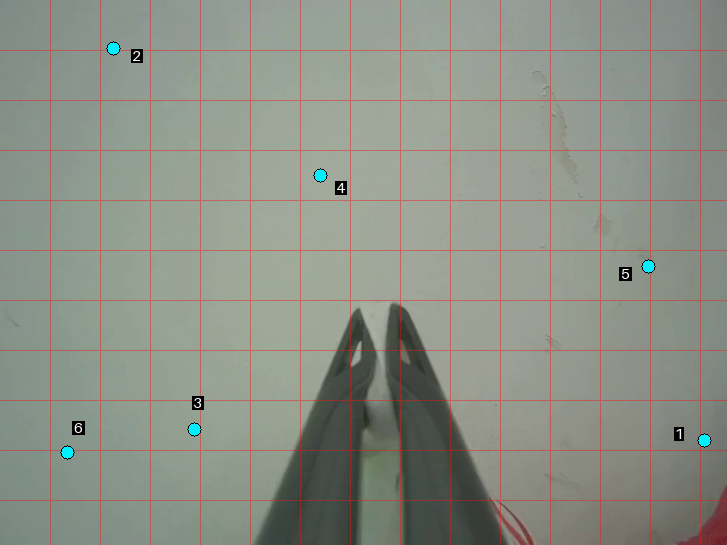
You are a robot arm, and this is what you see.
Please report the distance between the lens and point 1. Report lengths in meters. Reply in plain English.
Seen from the camera, point 1 lies at a depth of 0.246 metres.

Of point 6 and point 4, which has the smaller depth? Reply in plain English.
The nearer to the camera, of point 6 and point 4, is point 6.

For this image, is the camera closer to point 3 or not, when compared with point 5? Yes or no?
yes

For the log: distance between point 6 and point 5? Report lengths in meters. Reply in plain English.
Straight-line distance, point 6 to point 5: 0.370 metres.

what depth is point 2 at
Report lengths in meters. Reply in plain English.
Relative to the camera, point 2 sits at a depth of 0.239 metres.

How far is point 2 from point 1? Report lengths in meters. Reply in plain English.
Between point 2 and point 1, the distance is 0.480 metres.

